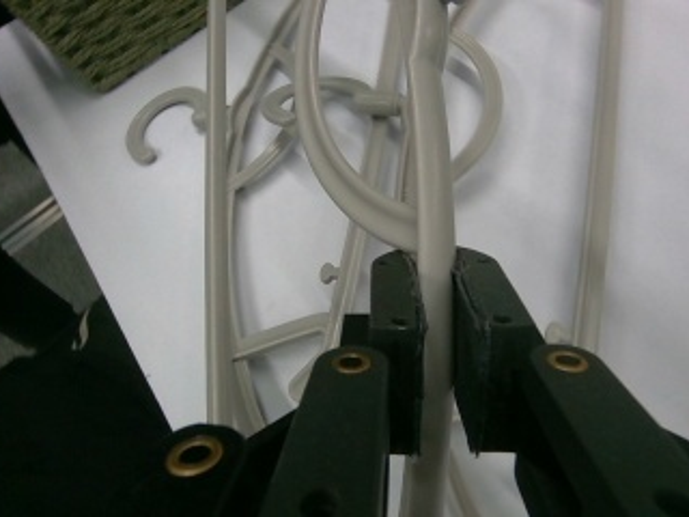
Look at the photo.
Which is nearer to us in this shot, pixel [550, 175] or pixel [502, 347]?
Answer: Pixel [502, 347]
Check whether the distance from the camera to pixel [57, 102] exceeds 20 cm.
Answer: Yes
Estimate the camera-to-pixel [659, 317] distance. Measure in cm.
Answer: About 18.3 cm
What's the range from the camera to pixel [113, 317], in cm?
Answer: About 40.2 cm
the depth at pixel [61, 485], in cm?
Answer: About 27.0 cm
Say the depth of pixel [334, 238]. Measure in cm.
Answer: About 25.0 cm
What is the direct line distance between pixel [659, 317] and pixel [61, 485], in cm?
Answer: About 31.5 cm
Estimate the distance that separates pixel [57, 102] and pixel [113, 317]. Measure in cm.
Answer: About 17.4 cm
